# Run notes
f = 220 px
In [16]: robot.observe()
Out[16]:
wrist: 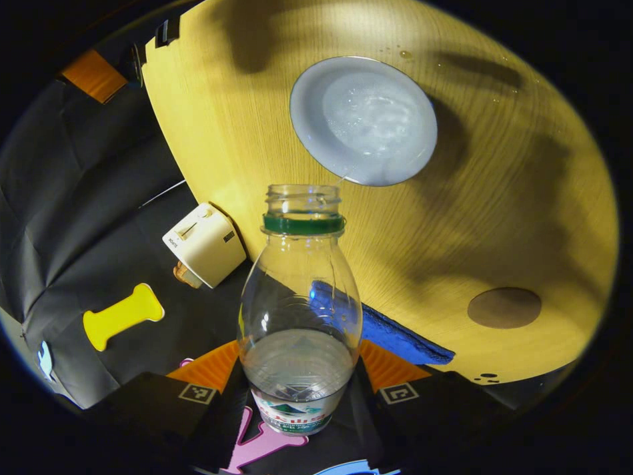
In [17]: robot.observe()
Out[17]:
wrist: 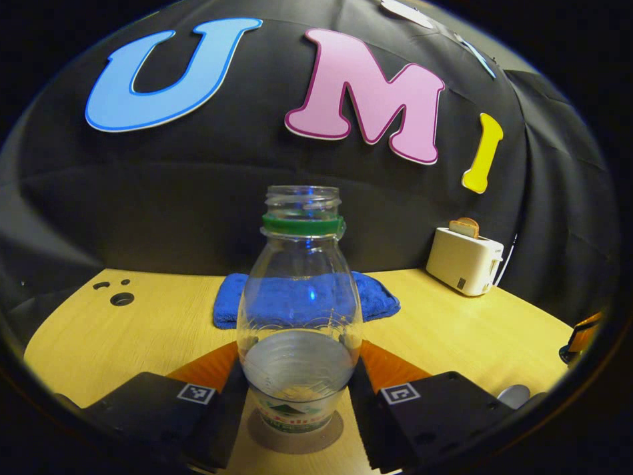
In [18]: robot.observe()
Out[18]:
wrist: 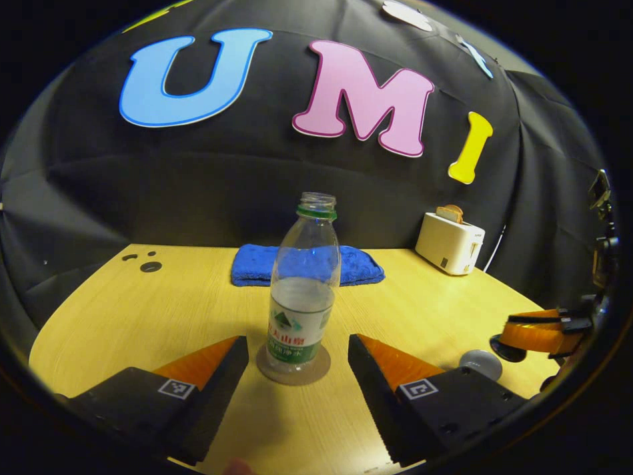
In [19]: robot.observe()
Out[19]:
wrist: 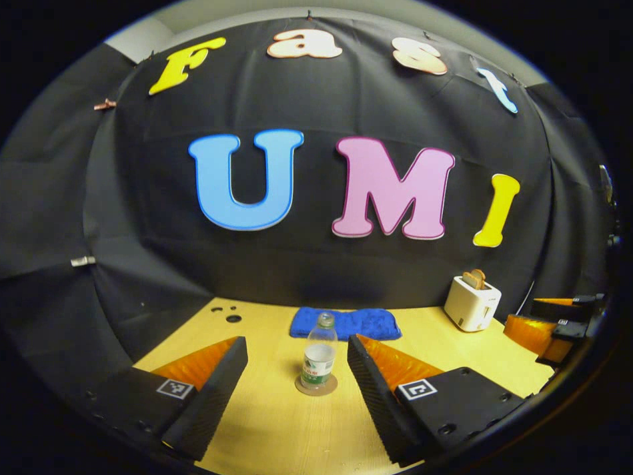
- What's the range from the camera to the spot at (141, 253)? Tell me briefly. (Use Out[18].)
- Somewhere near 407 mm.
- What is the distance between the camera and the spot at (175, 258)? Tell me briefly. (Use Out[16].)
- It's 529 mm away.
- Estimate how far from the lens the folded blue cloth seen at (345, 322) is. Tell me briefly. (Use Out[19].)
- Its depth is about 608 mm.
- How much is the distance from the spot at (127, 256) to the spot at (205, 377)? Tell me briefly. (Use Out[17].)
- About 423 mm, straight-line.
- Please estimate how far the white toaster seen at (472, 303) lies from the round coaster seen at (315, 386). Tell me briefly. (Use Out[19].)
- Just about 548 mm.
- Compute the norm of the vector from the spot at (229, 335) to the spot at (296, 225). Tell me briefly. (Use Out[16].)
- Close to 484 mm.
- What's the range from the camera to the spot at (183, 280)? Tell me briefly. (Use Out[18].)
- The depth is 353 mm.
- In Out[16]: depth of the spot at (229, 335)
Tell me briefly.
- That's 428 mm.
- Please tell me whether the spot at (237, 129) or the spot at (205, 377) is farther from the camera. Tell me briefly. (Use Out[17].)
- The more distant is the spot at (237, 129).
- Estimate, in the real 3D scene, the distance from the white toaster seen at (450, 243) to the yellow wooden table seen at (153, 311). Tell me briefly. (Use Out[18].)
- I get 728 mm.
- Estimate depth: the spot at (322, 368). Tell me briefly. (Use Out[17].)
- Approximately 76 mm.
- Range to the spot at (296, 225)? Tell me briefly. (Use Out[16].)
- Its depth is about 77 mm.
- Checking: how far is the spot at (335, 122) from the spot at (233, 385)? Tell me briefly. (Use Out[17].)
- Approximately 400 mm.
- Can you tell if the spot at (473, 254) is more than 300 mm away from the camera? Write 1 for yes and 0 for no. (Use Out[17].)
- 1
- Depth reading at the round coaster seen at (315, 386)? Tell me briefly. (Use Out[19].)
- I'd estimate 350 mm.
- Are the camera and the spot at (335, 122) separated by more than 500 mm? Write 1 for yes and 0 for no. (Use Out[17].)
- 0
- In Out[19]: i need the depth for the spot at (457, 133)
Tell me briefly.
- Estimated at 486 mm.
